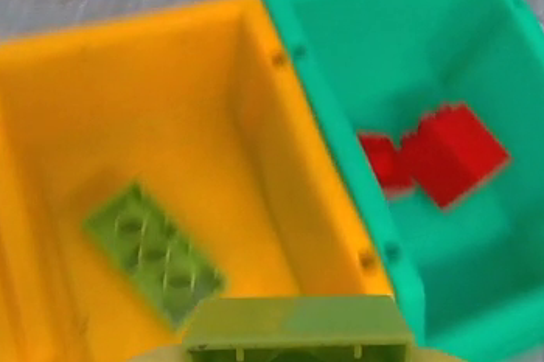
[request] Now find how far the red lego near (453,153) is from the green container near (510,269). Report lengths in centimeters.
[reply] The distance is about 7.2cm.
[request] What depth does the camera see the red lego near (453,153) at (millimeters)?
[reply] Its depth is about 292mm.
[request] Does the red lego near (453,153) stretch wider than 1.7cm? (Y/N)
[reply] Y
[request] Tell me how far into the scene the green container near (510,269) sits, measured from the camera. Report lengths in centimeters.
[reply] Its depth is about 31.2cm.
